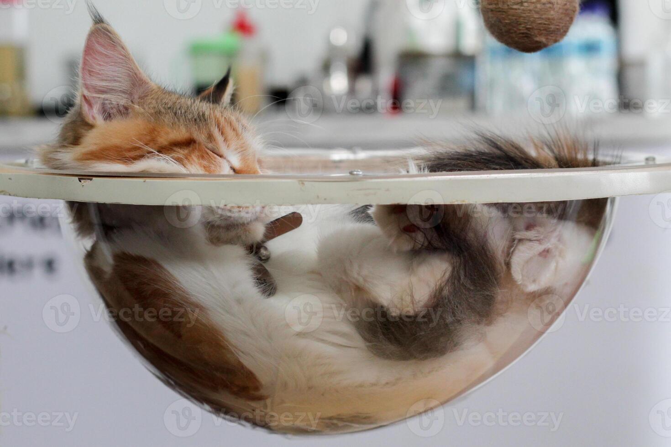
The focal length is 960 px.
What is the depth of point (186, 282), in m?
0.621
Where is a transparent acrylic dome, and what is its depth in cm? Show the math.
Position in the image: (331, 283)
Endpoints: (92, 283), (580, 283)
Apparent span = 580 - 92 = 488 px
Actual span: about 31.5 cm
Distance = focal length * actual span / apparent span = 960 * 31.5 / 488 = 62.0 cm
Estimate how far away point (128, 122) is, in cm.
68.9
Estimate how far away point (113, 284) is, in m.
0.653
